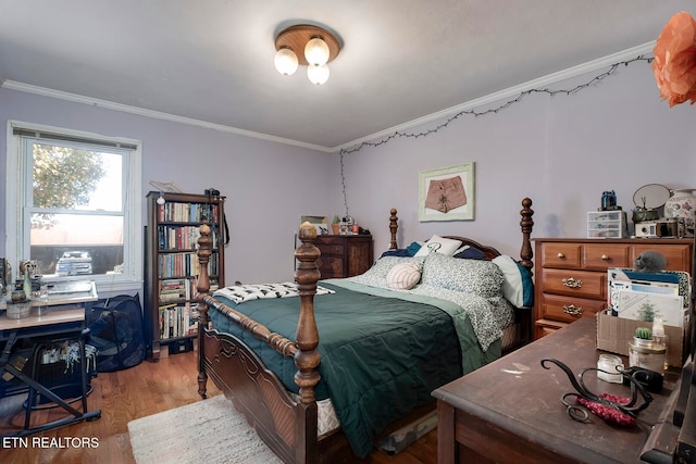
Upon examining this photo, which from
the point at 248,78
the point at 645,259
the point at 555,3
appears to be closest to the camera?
the point at 645,259

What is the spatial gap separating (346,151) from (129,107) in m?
2.62

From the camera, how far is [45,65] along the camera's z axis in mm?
2545

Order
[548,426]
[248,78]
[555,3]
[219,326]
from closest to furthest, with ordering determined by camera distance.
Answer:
[548,426], [555,3], [219,326], [248,78]

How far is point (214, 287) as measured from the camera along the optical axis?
11.8 feet

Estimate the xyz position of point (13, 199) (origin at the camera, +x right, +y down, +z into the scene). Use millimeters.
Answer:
(-2934, -286, 2910)

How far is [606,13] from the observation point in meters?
1.93

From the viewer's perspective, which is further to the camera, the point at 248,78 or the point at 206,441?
the point at 248,78

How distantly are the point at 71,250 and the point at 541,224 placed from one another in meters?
4.36

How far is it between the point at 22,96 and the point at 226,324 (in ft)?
9.37

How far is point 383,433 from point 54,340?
2.20 metres

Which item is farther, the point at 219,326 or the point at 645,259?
the point at 219,326

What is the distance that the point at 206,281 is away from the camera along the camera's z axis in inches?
98.1

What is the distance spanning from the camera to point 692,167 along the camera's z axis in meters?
2.13

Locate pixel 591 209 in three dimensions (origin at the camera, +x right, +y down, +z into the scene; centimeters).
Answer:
(186, -18, 254)

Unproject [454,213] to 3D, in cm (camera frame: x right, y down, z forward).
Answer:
(111, -19, 346)

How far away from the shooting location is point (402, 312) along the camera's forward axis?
203 cm

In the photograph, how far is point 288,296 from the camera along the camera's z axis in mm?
2414

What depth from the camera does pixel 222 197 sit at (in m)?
3.65

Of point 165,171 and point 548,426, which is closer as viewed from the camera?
point 548,426

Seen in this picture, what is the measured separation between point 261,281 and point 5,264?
2.37m

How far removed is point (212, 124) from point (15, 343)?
2689 millimetres

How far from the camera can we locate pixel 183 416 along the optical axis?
2.21 meters
